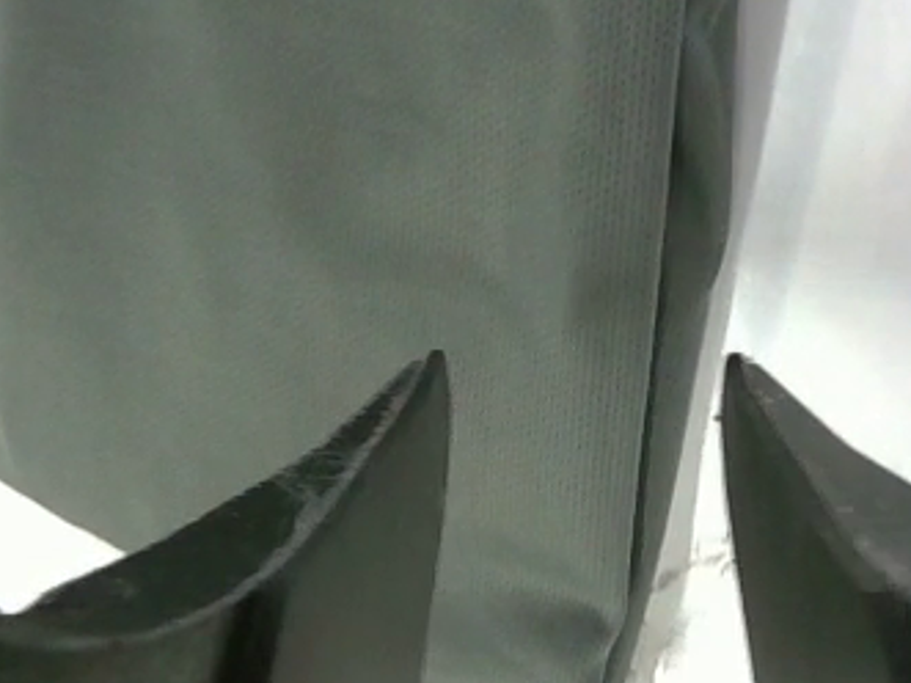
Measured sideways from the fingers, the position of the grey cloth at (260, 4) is 0.055 metres to the left.
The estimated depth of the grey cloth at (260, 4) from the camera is 0.185 metres.
